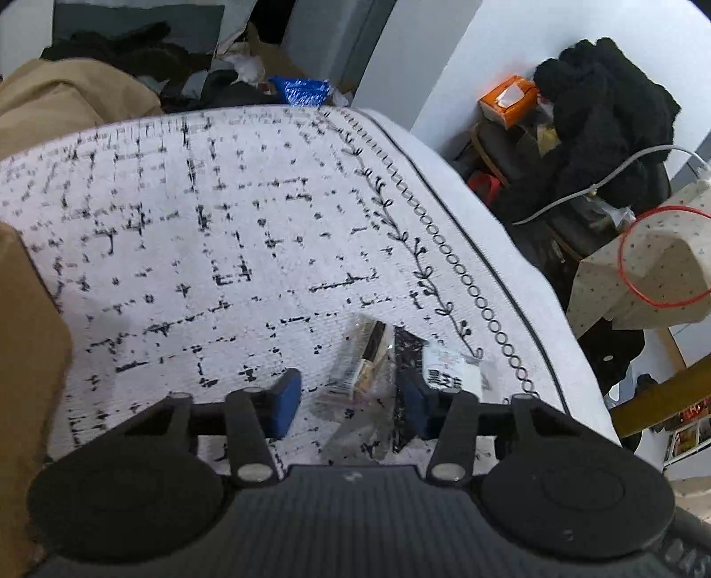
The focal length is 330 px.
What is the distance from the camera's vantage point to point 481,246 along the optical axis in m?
0.281

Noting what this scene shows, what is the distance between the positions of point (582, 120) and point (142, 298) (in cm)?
73.4

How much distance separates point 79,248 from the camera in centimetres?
16.2

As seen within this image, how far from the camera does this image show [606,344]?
736 millimetres

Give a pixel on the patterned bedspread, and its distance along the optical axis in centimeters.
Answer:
(231, 231), 20.8 centimeters

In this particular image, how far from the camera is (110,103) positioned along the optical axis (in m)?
0.432

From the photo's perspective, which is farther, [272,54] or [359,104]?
[272,54]

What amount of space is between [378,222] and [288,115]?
15.8 cm

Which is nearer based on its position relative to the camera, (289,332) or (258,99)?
(289,332)

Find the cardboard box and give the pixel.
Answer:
(26, 356)

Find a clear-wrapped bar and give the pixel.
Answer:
(361, 362)

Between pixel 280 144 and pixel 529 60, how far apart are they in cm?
77.8

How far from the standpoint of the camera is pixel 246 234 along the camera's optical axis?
0.212m

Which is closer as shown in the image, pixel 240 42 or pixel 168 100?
pixel 168 100

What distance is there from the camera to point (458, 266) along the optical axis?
260 mm

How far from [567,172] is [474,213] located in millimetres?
364

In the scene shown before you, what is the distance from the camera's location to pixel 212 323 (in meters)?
0.172

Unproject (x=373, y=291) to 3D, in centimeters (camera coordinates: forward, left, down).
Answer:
(22.3, -1.4, -0.3)

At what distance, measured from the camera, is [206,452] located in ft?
0.444

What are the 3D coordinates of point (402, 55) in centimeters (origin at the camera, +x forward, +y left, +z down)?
(61.5, -11.8, -56.1)
